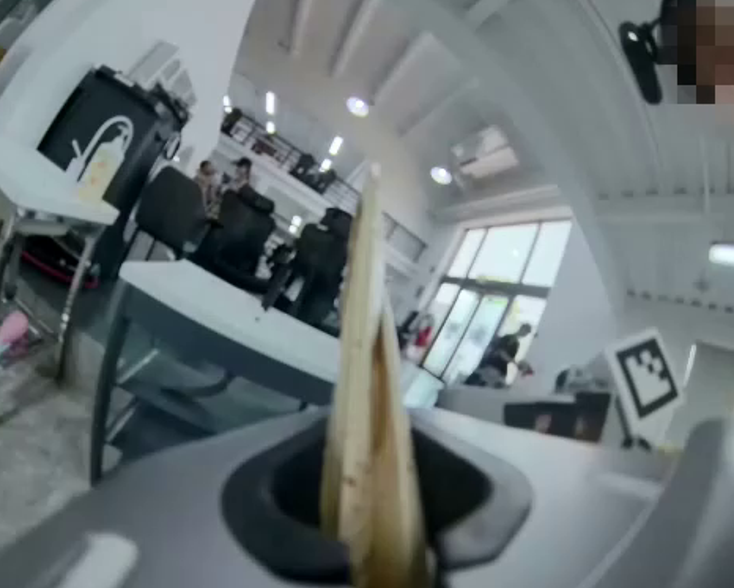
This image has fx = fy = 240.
Is the point at (241, 243) located more distant from the camera compared to the point at (300, 134)? Format: JSON
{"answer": false}
Which is nearest the camera out of the point at (523, 218) and the point at (492, 235)? Format: JSON
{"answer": "point at (523, 218)"}
depth of the point at (255, 117)
[feet] Format: JSON
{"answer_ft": 16.6}
